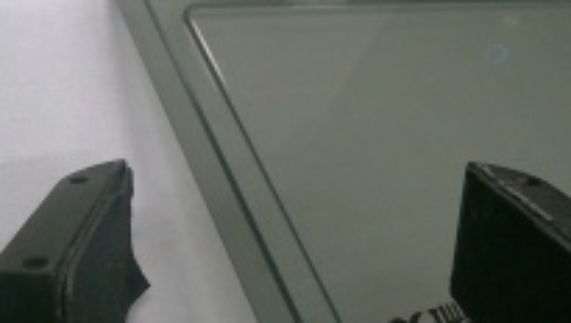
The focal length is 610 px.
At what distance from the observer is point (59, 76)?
0.400ft

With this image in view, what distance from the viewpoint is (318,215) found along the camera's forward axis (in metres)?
0.123

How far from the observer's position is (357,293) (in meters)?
0.115

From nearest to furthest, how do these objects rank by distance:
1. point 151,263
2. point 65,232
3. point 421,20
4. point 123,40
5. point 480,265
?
point 65,232 < point 480,265 < point 151,263 < point 123,40 < point 421,20

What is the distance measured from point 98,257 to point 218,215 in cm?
4.2

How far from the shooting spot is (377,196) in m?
0.134

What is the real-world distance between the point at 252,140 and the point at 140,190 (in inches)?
0.99

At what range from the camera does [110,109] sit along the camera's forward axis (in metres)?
0.123

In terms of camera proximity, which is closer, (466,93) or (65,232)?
(65,232)

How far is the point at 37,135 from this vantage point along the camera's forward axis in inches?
4.48

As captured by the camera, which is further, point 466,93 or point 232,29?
point 466,93

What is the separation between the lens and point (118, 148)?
120 millimetres

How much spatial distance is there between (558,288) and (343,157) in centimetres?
6.9

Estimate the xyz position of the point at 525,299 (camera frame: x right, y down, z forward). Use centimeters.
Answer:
(3.0, 1.8, 7.8)

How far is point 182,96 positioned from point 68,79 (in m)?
0.030

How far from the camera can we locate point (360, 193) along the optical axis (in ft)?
0.433

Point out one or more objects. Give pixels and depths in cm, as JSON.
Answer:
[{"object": "lid", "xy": [421, 118], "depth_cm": 15.8}]

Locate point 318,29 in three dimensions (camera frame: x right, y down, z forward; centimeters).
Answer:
(0.8, -3.4, 15.8)
